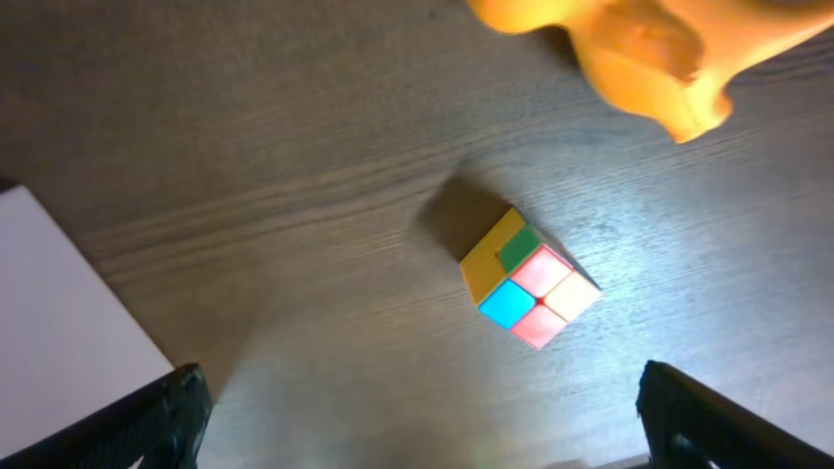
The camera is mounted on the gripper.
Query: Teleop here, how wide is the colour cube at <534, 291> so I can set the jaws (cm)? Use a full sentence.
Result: The real width of the colour cube at <534, 291> is roughly 6.8 cm.
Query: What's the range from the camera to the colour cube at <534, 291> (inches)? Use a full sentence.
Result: The colour cube at <534, 291> appears at a camera distance of 8.6 in.
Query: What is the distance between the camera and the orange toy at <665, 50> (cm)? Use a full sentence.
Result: Looking through the camera, the orange toy at <665, 50> is about 15.2 cm away.
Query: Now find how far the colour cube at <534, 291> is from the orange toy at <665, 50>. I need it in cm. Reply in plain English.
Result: Straight-line distance, the orange toy at <665, 50> to the colour cube at <534, 291>: 12.1 cm.
